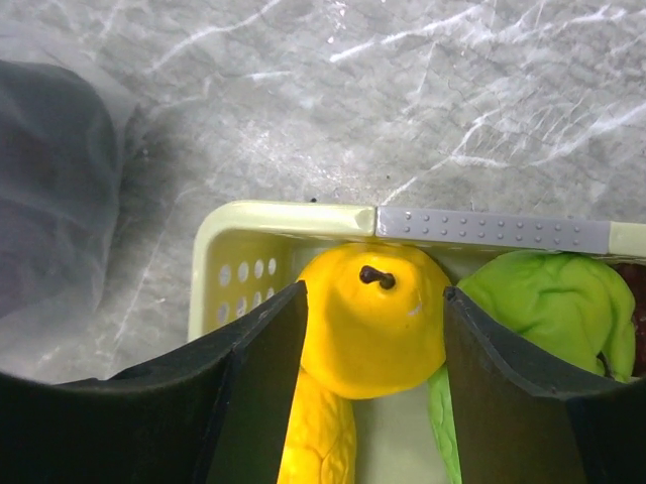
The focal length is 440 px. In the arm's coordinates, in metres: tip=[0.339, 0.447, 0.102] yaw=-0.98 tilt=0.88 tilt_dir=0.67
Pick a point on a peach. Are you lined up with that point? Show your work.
Peach: at (372, 328)
Going straight down, the gripper lands at: (373, 294)
Offset right in the picture ~ -0.001 m
Offset up in the picture ~ -0.012 m
Picture right, in the arm's axes = (cos(yaw), sin(yaw)) = (cos(-0.98), sin(-0.98)) = (0.557, -0.830)
Picture up, in the arm's axes = (-sin(yaw), cos(yaw)) = (0.830, 0.557)
Move = offset right * picture right + offset up * picture up = -0.001 * (0.557, -0.830) + (-0.012) * (0.830, 0.557) = (-0.011, -0.006) m
Target = tip + move = (0.339, 0.447) + (-0.011, -0.006) = (0.328, 0.441) m
Length of the move = sqrt((-0.011)**2 + (-0.006)**2) = 0.013 m
Lined up (within 0.02 m)? 0.013 < 0.02, so yes
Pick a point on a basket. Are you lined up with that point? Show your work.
Basket: at (287, 217)
Going straight down, the gripper lands at: (373, 294)
Offset right in the picture ~ -0.030 m
Offset up in the picture ~ 0.027 m
Picture right, in the arm's axes = (cos(yaw), sin(yaw)) = (cos(-0.98), sin(-0.98)) = (0.557, -0.830)
Picture up, in the arm's axes = (-sin(yaw), cos(yaw)) = (0.830, 0.557)
Move = offset right * picture right + offset up * picture up = -0.030 * (0.557, -0.830) + 0.027 * (0.830, 0.557) = (0.006, 0.040) m
Target = tip + move = (0.339, 0.447) + (0.006, 0.040) = (0.345, 0.487) m
Length of the move = sqrt(0.006**2 + 0.040**2) = 0.040 m
Lined up (within 0.02 m)? 0.040 >= 0.02, so no
